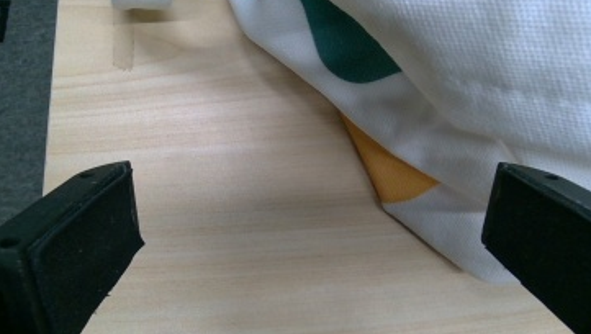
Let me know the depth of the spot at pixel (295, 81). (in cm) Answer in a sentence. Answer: As far as I can tell, the spot at pixel (295, 81) is 17.1cm from the camera.
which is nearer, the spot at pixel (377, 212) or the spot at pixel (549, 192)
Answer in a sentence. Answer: In the depth comparison of the spot at pixel (377, 212) and the spot at pixel (549, 192), the closer one is the spot at pixel (549, 192).
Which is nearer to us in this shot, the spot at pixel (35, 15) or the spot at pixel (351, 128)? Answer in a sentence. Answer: From the camera's viewpoint, the closer of the spot at pixel (35, 15) and the spot at pixel (351, 128) is the spot at pixel (351, 128).
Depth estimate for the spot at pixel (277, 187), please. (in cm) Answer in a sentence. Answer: The spot at pixel (277, 187) is at a depth of 15.6cm.
